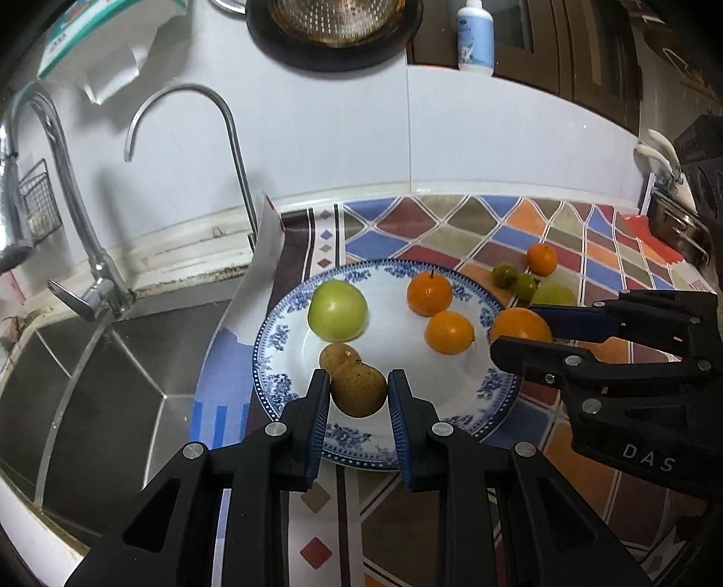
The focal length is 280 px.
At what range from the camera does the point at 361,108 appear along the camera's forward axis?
311 millimetres

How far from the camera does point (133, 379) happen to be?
0.24m

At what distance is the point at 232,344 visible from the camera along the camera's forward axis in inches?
9.17

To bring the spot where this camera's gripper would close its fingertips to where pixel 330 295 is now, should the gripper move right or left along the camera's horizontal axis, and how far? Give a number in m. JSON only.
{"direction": "left", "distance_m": 0.020}

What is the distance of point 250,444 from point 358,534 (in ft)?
0.34

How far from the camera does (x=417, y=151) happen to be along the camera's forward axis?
361 mm

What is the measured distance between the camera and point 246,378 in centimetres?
21.7

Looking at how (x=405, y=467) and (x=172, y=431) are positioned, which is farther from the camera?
(x=172, y=431)

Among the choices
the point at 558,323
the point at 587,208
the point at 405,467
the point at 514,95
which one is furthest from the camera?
the point at 587,208

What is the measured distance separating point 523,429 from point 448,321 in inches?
3.94

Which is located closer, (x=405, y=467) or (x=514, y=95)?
(x=405, y=467)

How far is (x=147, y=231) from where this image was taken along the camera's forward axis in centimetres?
36.3

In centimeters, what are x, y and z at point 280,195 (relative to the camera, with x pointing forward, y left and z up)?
(37.9, 11.5, 16.5)

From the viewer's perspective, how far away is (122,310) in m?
0.33

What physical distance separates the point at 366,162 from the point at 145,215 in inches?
14.65

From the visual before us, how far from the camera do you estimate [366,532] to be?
0.12m

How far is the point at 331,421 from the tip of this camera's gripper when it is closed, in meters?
0.06

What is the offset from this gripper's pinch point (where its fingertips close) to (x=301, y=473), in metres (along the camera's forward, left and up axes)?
(-0.066, 0.015, -0.011)

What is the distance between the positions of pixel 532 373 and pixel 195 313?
0.36m

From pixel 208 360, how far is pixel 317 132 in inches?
12.48

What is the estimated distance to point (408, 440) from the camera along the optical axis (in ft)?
0.25

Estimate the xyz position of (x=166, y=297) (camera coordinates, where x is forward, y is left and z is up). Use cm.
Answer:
(34.6, 28.8, 1.4)

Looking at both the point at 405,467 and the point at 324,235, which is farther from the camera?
the point at 324,235

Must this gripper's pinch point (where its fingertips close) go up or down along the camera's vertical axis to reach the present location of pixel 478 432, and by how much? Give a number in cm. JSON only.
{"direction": "down", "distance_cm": 4.3}

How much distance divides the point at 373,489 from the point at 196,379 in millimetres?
204

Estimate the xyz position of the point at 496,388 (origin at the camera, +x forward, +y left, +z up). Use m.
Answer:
(0.172, -0.097, -0.057)

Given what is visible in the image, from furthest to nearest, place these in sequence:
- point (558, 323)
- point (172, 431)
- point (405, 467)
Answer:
point (172, 431)
point (558, 323)
point (405, 467)
